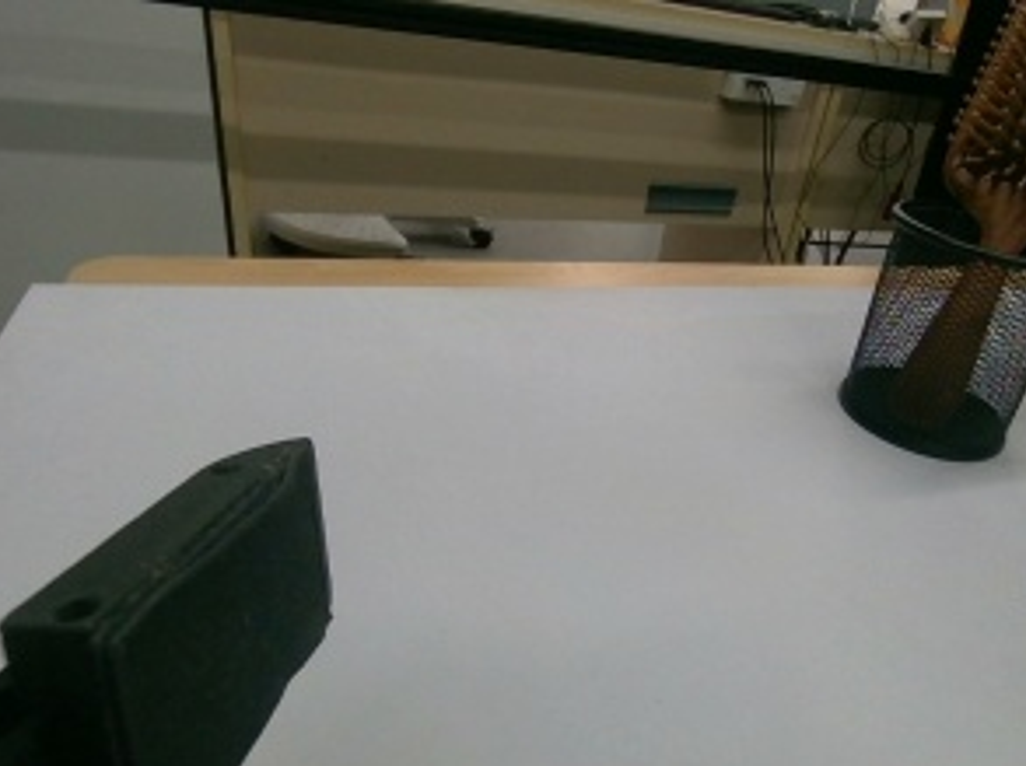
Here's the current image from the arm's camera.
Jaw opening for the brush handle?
2.5 cm

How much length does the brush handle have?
7.9 cm

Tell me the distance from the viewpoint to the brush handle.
34.5 cm

